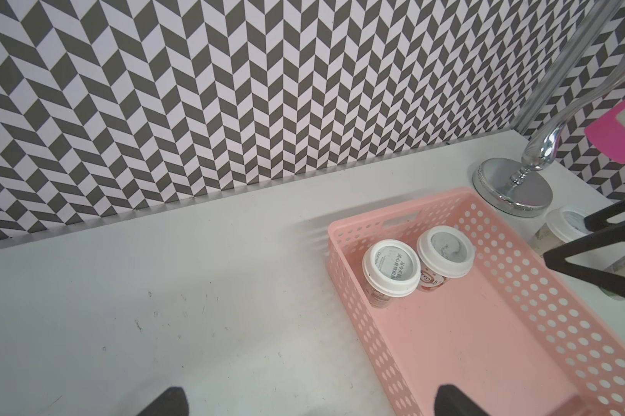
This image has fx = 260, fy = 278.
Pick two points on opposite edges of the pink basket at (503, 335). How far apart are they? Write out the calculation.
Actual size ~ 26.2 cm
Edge pixels: (384, 389), (578, 298)
Size in pixels = sqrt((578 - 384)**2 + (389 - 298)**2) = 214 px
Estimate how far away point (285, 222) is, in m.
0.45
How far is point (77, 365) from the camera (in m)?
0.30
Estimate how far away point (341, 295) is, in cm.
36.1
